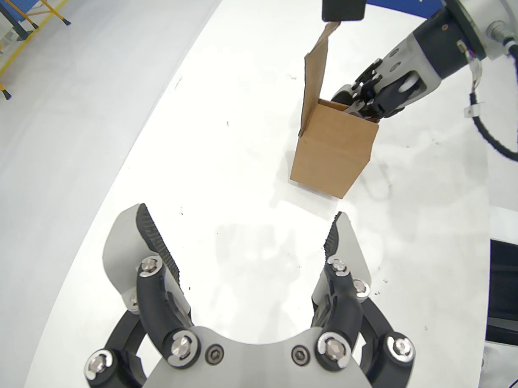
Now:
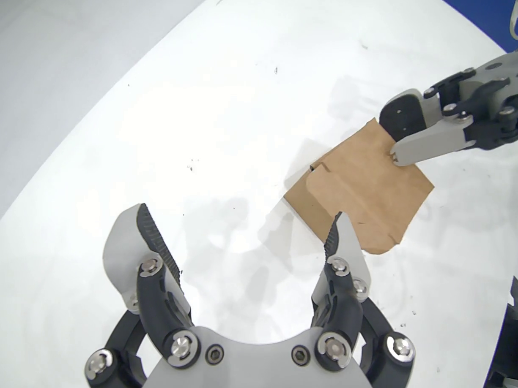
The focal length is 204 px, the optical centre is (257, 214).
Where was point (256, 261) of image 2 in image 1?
[241, 268]
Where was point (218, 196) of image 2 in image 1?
[204, 227]
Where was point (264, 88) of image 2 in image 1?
[221, 140]
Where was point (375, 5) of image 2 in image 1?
[297, 38]
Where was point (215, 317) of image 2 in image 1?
[219, 316]
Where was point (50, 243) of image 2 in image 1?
[100, 289]
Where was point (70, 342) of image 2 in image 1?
hidden
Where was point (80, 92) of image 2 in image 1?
[99, 169]
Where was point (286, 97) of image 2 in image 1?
[239, 141]
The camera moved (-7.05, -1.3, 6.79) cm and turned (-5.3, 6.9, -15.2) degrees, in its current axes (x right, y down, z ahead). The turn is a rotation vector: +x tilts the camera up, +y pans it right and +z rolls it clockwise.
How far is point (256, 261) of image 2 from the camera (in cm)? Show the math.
Match in image 1: (241, 268)
Lens distortion: small
Without the rotation = (241, 268) rotated by (5.3, -6.9, 15.2) degrees = (205, 240)
Disparity in x = 205 - 256 = -51 px
Pixels from centre = 205 - 257 = -52 px
Depth = (focal length × move right - pixels from centre × move ahead) / disparity = (204 × (-7.05) - (-52) × 6.79) / (-51) = (-1438.2 - (-353.08)) / (-51) = -1085.12 / (-51) = 21.3 cm
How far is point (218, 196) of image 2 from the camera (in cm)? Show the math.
Match in image 1: (204, 227)
Lens distortion: small
Without the rotation = (204, 227) rotated by (5.3, -6.9, 15.2) degrees = (178, 190)
Disparity in x = 178 - 218 = -40 px
Pixels from centre = 178 - 257 = -79 px
Depth = (focal length × move right - pixels from centre × move ahead) / disparity = (204 × (-7.05) - (-79) × 6.79) / (-40) = (-1438.2 - (-536.41)) / (-40) = -901.79 / (-40) = 22.5 cm
